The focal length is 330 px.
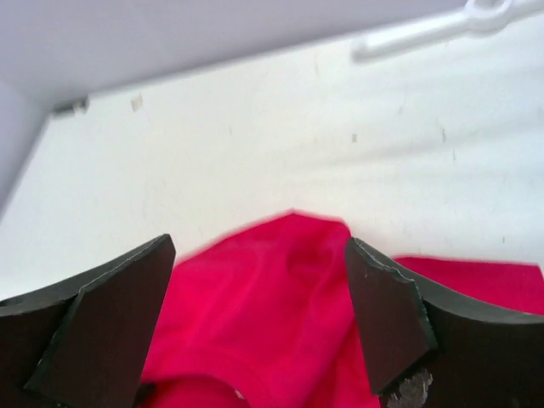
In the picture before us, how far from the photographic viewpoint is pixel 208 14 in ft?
1.845

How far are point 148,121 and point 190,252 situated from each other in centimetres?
33.1

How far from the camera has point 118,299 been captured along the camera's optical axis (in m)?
0.099

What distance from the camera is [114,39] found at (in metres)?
0.624

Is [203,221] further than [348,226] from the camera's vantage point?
Yes

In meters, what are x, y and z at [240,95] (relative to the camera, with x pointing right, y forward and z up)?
(-0.059, 0.605, 0.206)

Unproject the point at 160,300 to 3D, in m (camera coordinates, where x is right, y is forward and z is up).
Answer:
(-0.046, 0.135, -0.037)

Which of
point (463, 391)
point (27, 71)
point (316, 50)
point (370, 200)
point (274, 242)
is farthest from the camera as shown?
point (27, 71)

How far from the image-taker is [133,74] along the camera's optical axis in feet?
2.280

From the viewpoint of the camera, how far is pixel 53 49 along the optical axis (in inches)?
25.72

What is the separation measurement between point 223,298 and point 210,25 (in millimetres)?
474

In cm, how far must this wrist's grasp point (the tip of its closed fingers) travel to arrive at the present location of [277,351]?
21.4

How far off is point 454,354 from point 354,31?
0.611 metres

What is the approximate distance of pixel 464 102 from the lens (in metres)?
0.438

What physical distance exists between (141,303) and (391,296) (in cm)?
8.3

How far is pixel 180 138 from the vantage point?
609 mm

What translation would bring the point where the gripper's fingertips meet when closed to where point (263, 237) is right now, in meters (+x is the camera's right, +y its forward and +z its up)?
(-0.004, 0.280, -0.020)

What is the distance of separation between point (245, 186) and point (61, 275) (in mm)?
351

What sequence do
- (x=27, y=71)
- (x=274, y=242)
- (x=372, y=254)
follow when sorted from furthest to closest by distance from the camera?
1. (x=27, y=71)
2. (x=274, y=242)
3. (x=372, y=254)

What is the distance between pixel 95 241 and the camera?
22.23 inches

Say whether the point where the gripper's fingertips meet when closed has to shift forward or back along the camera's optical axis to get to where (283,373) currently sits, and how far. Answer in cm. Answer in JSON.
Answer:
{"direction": "forward", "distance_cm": 16.1}

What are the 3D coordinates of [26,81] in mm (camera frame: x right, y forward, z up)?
(-547, 732, 285)

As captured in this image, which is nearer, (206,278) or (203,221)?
(206,278)

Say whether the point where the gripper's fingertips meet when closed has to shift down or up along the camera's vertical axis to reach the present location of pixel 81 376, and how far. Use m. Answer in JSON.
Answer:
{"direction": "down", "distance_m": 0.024}

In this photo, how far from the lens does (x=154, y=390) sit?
0.351m

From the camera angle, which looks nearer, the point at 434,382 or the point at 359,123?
the point at 434,382

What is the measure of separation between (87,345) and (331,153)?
16.94 inches
